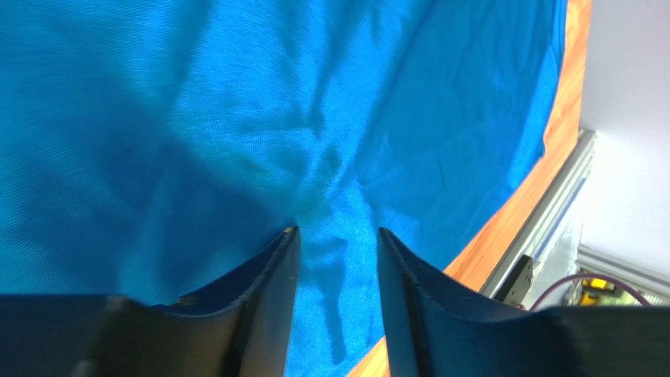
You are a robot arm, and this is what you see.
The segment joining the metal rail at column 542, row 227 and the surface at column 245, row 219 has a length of 42.0 centimetres.
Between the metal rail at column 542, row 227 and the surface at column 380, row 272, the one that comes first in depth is the surface at column 380, row 272.
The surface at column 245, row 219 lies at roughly 13.5 centimetres from the camera.
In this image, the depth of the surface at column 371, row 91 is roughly 15.8 centimetres.
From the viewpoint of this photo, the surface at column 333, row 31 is 13.4 centimetres away.
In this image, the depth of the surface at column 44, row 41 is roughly 8.1 centimetres.
